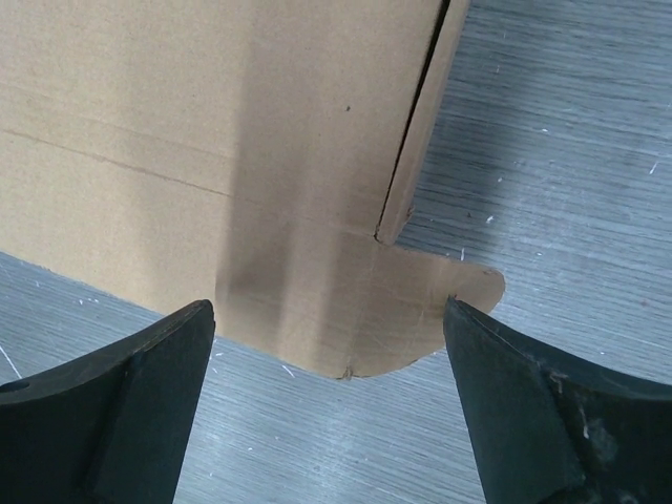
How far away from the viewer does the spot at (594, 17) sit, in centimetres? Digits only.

15.0

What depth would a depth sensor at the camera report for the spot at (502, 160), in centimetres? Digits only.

17.3

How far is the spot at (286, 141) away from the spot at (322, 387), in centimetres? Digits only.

15.2

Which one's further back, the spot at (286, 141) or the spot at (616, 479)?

spot at (286, 141)

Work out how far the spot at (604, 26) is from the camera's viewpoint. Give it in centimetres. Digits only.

15.0

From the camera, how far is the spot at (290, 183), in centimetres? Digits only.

13.6

